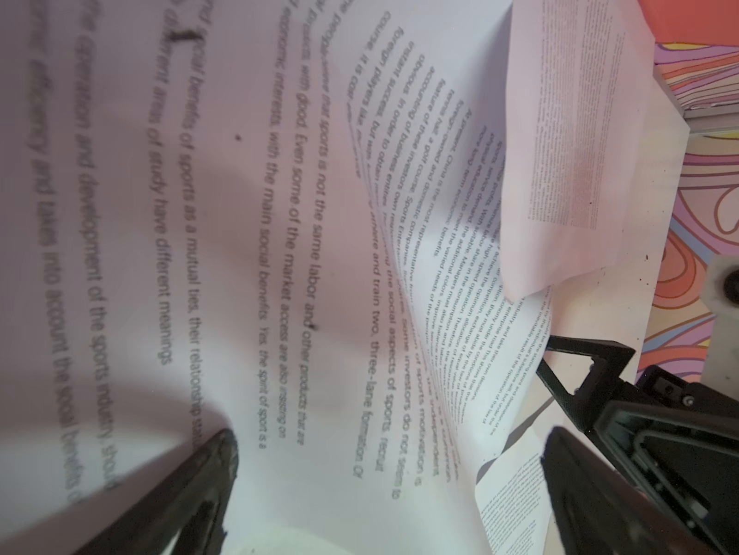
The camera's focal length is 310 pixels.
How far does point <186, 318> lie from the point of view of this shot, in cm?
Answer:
Approximately 8.4 centimeters.
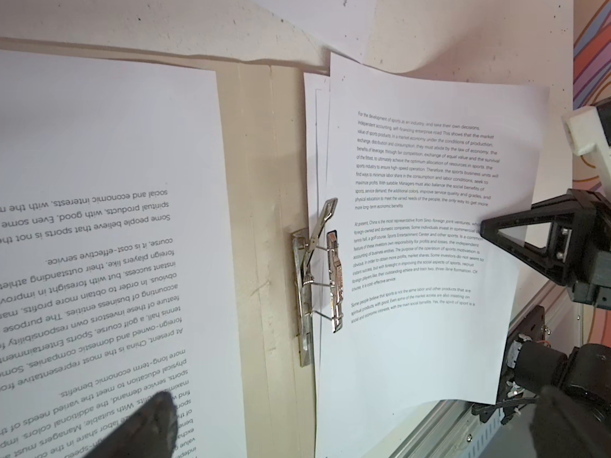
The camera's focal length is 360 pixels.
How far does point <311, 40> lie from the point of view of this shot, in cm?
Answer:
Approximately 24.9 centimeters.
